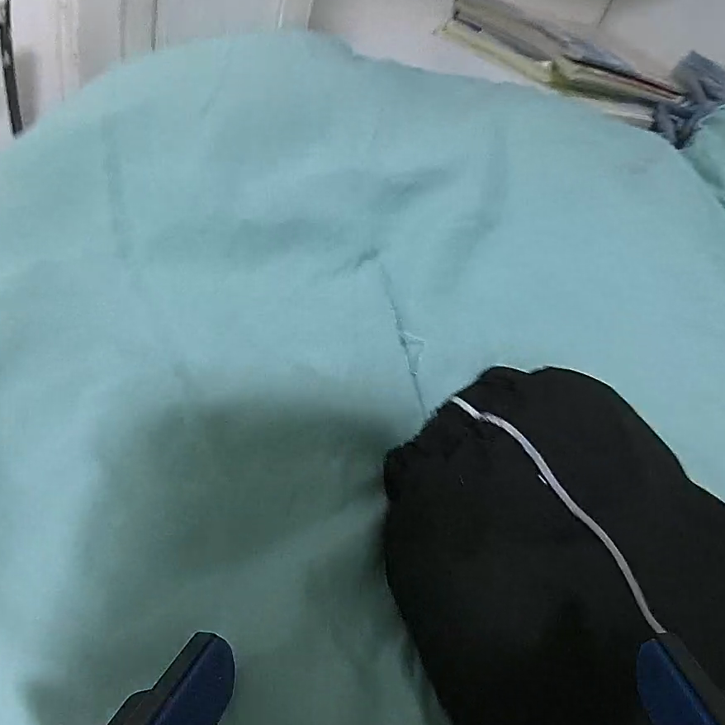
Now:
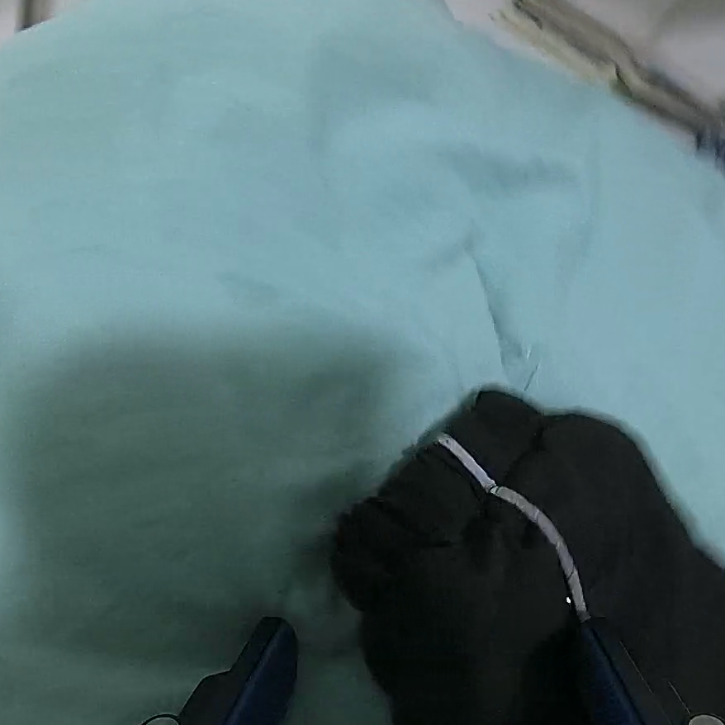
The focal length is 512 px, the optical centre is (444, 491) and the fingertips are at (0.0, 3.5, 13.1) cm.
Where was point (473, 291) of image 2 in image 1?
[374, 291]
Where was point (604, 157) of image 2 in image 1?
[510, 152]
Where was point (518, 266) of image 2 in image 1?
[414, 264]
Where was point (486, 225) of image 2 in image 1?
[384, 236]
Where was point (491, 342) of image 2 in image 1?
[391, 329]
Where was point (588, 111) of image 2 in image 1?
[489, 116]
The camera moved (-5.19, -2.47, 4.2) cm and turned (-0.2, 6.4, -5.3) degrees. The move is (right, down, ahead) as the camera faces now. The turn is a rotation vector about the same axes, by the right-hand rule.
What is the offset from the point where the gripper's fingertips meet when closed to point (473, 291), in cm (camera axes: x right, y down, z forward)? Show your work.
Match in image 1: (374, 291)
Lens distortion: small
Corrected for the turn = (374, 291) rotated by (0.2, -6.4, 5.3) degrees = (334, 277)
Disparity in x = 334 - 473 = -139 px
Pixels from centre = 334 - 444 = -110 px
Depth = (focal length * move right - pixels from centre * move ahead) / disparity = (512 * (-5.19) - (-110) * 4.2) / (-139) = (-2657.28 - (-462)) / (-139) = -2195.28 / (-139) = 15.8 cm
Right of the camera ≈ 0.9 cm
Down from the camera ≈ -6.5 cm
Offset = (right, down, depth) - fingertips = (0.9, -6.5, 15.8) - (0.0, 3.5, 13.1) = (0.9, -10.0, 2.7) cm
Between the fingers? no
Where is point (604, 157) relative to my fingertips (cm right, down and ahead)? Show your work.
Match in image 1: (510, 152)
Lens distortion: too large to triangulate
Depth by eye ≈ 19.8 cm
Right of the camera ≈ 7.7 cm
Down from the camera ≈ -16.0 cm
Offset = (right, down, depth) - fingertips = (7.7, -16.0, 19.8) - (0.0, 3.5, 13.1) = (7.7, -19.5, 6.7) cm
Between the fingers? no
